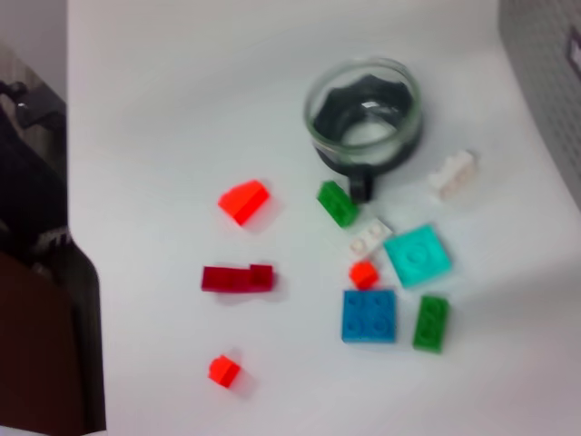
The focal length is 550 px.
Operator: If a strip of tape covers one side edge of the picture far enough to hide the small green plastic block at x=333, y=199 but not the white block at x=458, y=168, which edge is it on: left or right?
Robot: Left.
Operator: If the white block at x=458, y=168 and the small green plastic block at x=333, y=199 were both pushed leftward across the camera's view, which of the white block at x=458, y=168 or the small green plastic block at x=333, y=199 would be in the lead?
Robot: The small green plastic block.
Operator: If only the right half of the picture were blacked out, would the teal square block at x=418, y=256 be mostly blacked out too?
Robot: Yes.
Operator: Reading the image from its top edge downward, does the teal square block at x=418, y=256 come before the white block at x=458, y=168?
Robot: No.
